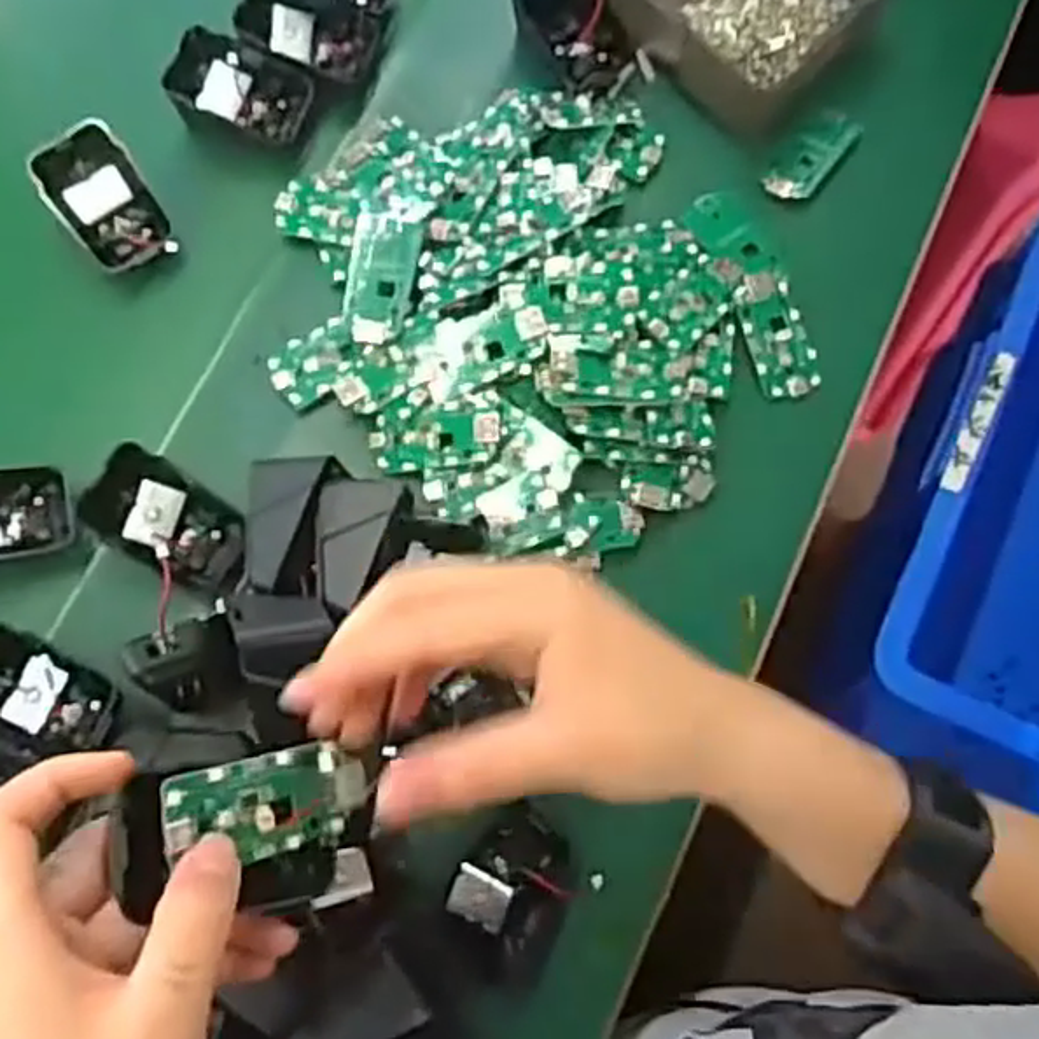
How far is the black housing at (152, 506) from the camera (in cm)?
49.1
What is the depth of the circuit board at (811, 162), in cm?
57.8
